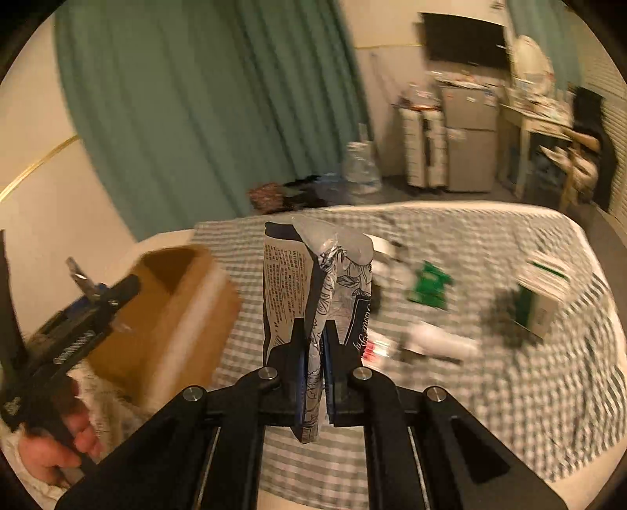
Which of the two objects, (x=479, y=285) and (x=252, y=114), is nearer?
(x=479, y=285)

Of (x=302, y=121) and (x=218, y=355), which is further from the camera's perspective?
(x=302, y=121)

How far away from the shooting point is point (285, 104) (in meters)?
1.749

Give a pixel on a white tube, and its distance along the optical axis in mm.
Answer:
(434, 339), 278 mm

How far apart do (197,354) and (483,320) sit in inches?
17.29

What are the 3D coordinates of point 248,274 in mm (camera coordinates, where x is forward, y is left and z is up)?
(511, 140, -22)

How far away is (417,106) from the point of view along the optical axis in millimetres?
1213

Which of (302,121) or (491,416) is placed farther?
(302,121)

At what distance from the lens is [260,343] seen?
1.268 feet

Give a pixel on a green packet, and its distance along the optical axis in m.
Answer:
[430, 288], 0.344 m

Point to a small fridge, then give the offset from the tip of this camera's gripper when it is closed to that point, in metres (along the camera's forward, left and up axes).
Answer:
(470, 137), offset (1.072, -1.045, 0.879)

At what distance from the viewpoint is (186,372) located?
0.965ft

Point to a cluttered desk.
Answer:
(548, 117)

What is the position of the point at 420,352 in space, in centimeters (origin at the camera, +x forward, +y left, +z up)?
(28.5, -14.3, -11.8)

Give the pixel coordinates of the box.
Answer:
[168, 306]

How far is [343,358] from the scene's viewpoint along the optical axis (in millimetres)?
90

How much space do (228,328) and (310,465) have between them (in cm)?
27.4

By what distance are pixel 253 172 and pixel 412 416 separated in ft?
6.487

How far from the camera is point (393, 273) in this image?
1.342 feet

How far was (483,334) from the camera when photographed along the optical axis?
28.2 cm

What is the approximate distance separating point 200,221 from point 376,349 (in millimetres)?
1229

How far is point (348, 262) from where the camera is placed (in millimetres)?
118

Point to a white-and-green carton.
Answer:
[542, 297]
